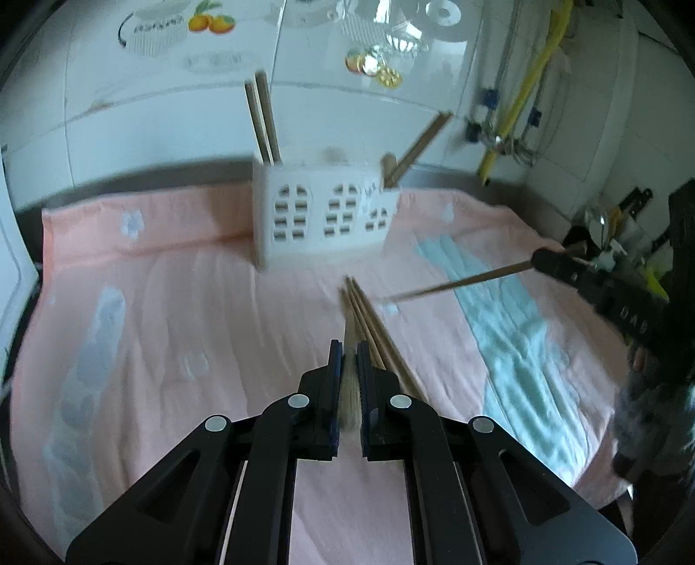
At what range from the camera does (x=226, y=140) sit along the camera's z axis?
0.31 metres

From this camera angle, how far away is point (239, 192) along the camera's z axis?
33.5cm

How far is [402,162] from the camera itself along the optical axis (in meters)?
0.29

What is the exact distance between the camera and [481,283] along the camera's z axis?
40.8 cm

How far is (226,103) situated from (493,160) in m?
0.53

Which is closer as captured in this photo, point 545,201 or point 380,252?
point 380,252

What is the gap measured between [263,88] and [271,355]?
0.24 meters

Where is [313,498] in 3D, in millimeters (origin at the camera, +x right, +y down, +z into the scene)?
(-28, 167, 155)

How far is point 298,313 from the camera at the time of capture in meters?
0.29

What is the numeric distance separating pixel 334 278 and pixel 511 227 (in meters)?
0.46

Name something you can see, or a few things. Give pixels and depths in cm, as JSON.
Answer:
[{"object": "utensil holder", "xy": [323, 217], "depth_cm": 31.3}, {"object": "pink towel", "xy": [173, 313], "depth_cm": 25.3}]

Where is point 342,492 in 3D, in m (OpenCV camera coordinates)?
(-0.006, 0.166, 0.163)

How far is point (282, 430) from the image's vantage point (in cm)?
6.1

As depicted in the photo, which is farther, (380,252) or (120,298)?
(380,252)

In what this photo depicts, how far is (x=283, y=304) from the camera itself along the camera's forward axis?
300mm

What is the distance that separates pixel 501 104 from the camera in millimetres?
406

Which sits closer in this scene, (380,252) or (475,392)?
(475,392)

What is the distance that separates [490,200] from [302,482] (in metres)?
0.64
